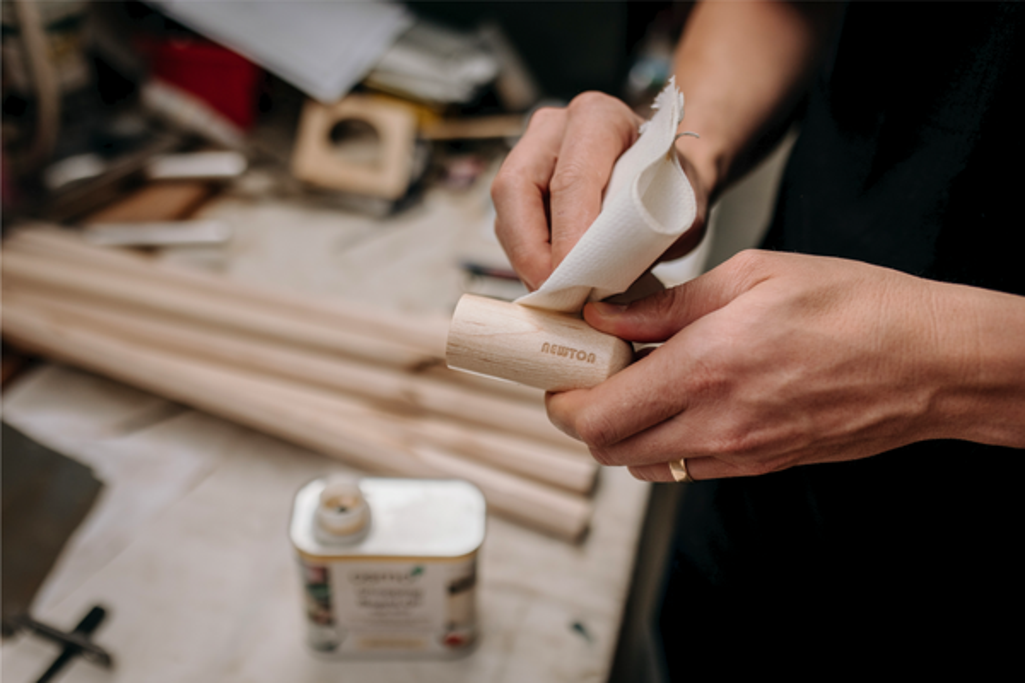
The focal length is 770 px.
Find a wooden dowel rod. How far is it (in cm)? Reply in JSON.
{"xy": [240, 292], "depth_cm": 56.7}
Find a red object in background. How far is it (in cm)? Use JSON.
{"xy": [207, 75], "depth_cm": 78.9}
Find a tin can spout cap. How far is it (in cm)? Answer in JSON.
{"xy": [342, 513], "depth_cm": 36.1}
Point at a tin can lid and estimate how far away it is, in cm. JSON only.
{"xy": [397, 519], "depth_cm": 38.1}
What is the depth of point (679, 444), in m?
0.324
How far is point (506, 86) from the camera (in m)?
0.878
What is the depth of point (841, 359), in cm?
29.6
